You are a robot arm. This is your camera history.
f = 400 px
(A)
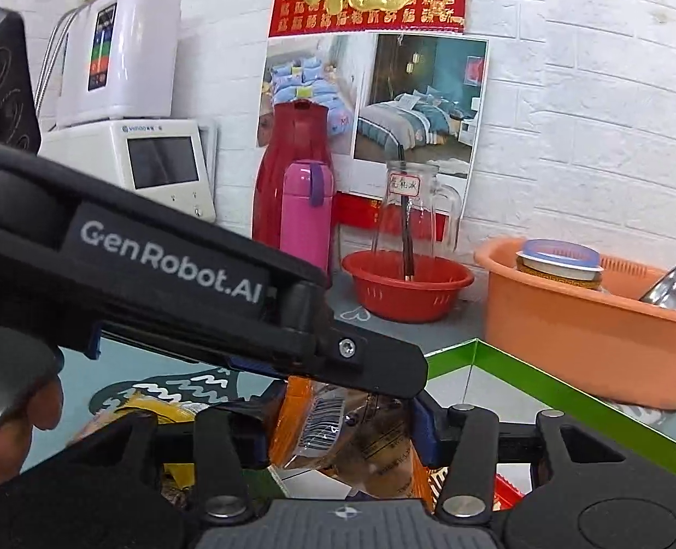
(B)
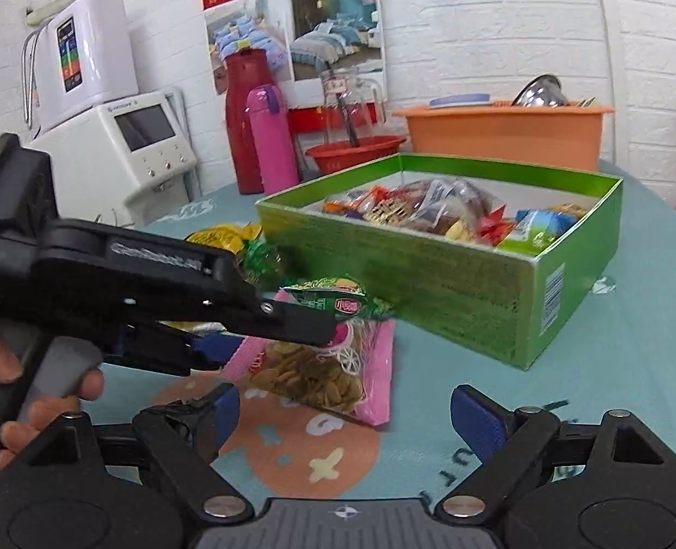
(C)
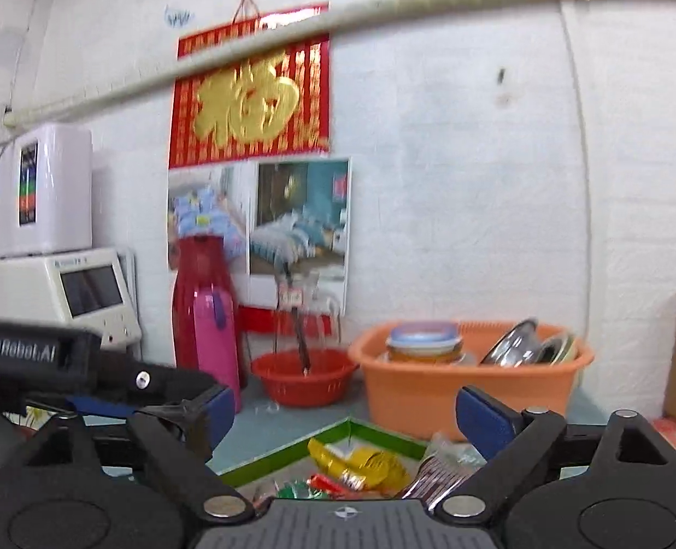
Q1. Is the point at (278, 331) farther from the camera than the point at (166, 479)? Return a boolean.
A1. True

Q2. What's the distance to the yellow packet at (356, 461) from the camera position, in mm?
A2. Estimated at 333 mm.

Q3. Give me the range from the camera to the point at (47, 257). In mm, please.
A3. Maybe 648 mm.

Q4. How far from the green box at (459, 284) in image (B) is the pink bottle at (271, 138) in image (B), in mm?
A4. Estimated: 509 mm.

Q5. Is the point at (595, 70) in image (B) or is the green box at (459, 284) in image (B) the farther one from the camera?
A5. The point at (595, 70) in image (B) is further.

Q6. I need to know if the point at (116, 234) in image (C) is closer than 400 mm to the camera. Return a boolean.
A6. False

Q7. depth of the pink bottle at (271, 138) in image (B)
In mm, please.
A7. About 638 mm.

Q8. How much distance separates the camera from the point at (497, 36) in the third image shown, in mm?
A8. That's 624 mm.

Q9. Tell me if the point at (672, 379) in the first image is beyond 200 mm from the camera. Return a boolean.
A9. True

